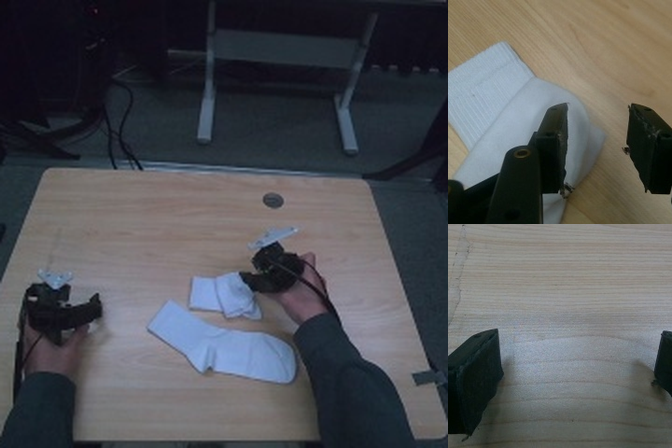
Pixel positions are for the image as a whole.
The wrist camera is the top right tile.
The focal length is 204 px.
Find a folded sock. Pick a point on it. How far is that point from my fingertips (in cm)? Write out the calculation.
Where the fingertips would meet: pixel (594, 123), depth: about 11.2 cm
Folded sock: pixel (496, 102), depth: about 15.7 cm
Ahead = object depth - fingertip depth = 15.7 - 11.2 = 4.5 cm
Right of the fingertips: about -7.2 cm
Down from the fingertips: about -1.4 cm
Distance = sqrt(ahead^2 + right^2 + down^2) = sqrt(4.5^2 + (-7.2)^2 + (-1.4)^2) = 8.6 cm
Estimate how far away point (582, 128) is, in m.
0.141
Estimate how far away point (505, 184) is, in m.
0.057
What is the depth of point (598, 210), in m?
0.133
